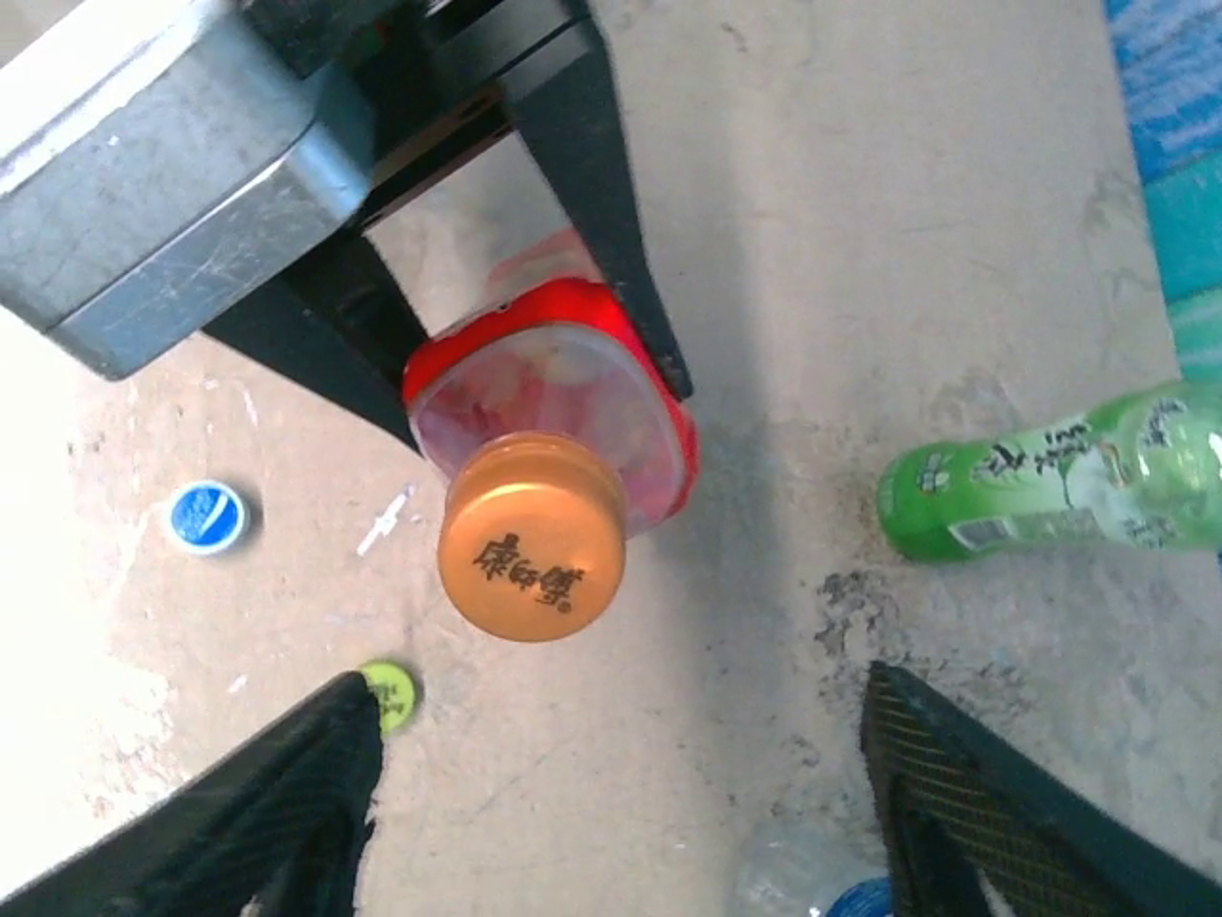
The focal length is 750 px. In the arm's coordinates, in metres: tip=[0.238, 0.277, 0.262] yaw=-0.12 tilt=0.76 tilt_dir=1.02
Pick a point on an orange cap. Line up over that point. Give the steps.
Orange cap: at (537, 507)
Spot straight below the gripper: (416, 631)
Error right in the picture ≈ -0.008 m, ignoring height (the point only appears right of the landing spot because of the viewpoint)
Error up in the picture ≈ 0.027 m
Picture right, in the arm's axes = (cos(yaw), sin(yaw)) = (cos(-0.12), sin(-0.12)) = (0.993, -0.120)
Picture up, in the arm's axes = (-sin(yaw), cos(yaw)) = (0.120, 0.993)
Move = error right × picture right + error up × picture up = -0.008 × (0.993, -0.120) + 0.027 × (0.120, 0.993) = (-0.005, 0.028) m
Target = tip + move = (0.238, 0.277) + (-0.005, 0.028) = (0.233, 0.305) m
Distance to move = √((-0.005)² + 0.028²) = 0.028 m
Lined up before moving (within 0.02 m)? 0.028 ≥ 0.02, so no
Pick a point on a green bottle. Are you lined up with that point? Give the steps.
Green bottle: at (1127, 472)
Spot straight below the gripper: (416, 631)
Error right in the picture ≈ 0.248 m
Error up in the picture ≈ 0.060 m
Picture right, in the arm's axes = (cos(yaw), sin(yaw)) = (cos(-0.12), sin(-0.12)) = (0.993, -0.120)
Picture up, in the arm's axes = (-sin(yaw), cos(yaw)) = (0.120, 0.993)
Move = error right × picture right + error up × picture up = 0.248 × (0.993, -0.120) + 0.060 × (0.120, 0.993) = (0.253, 0.030) m
Target = tip + move = (0.238, 0.277) + (0.253, 0.030) = (0.491, 0.307) m
Distance to move = √(0.253² + 0.030²) = 0.255 m
Lined up (within 0.02 m)? 0.255 ≥ 0.02, so no
